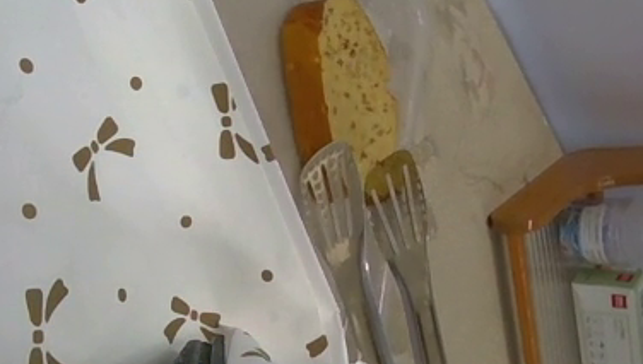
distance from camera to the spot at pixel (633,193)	673 mm
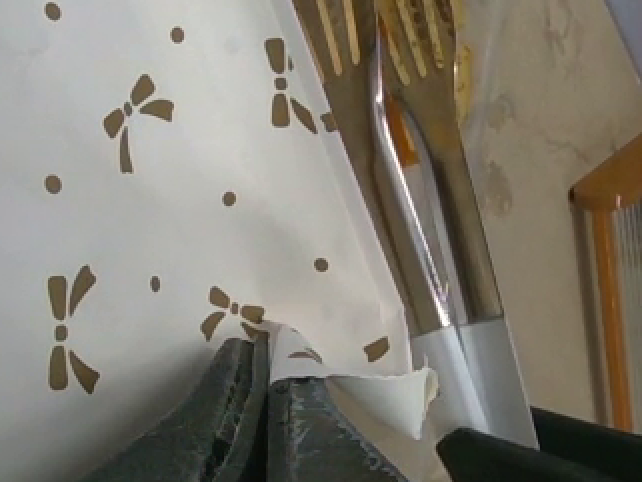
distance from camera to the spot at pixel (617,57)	623 mm
